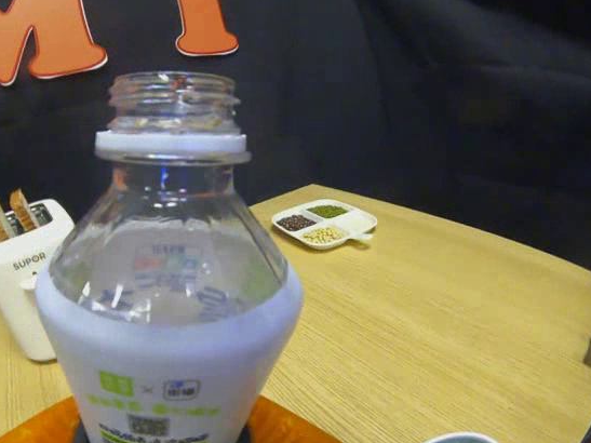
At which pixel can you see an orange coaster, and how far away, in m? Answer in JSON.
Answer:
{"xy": [298, 440], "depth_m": 0.096}

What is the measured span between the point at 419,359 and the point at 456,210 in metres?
0.815

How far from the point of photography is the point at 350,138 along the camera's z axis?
1.006 m

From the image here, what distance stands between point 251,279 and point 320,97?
0.917 meters

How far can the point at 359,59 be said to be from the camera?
0.976 meters

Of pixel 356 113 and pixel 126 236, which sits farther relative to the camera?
pixel 356 113

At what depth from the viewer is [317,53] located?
33.93 inches

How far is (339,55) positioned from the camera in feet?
3.014

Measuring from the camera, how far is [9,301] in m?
0.253

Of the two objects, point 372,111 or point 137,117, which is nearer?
point 137,117

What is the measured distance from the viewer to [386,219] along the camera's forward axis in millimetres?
688

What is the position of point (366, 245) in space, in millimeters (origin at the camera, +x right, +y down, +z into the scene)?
(121, 43, 585)

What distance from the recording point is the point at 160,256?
6.4 cm

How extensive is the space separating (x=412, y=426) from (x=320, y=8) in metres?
1.057

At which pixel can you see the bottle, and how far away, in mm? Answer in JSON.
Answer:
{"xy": [169, 316], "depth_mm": 59}

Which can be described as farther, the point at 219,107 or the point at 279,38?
the point at 279,38

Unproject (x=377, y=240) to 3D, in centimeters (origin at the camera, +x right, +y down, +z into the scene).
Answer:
(14.4, 3.4, 60.4)

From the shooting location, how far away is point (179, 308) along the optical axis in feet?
0.199

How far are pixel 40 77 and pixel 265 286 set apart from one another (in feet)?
2.059

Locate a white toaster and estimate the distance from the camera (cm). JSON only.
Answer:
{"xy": [23, 272], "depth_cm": 25.6}
